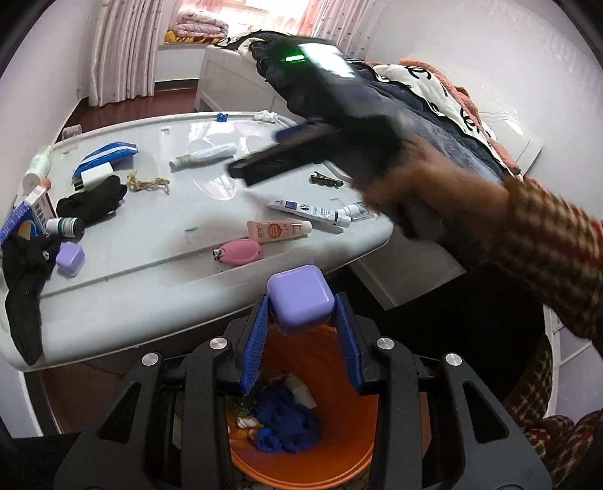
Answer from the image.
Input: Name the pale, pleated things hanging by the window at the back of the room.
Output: Curtains
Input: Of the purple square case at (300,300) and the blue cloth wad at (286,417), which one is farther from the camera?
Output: the blue cloth wad
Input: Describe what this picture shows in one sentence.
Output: A gripper holds a small purple case above an orange container, beside a white table scattered with tubes, black cloth and other small items, while a person's hand holds a dark device in a bedroom.
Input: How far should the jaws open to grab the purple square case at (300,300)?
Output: ~31 mm
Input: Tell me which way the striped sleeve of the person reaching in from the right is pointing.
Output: The sleeve is checkered rather than striped, and it points left.
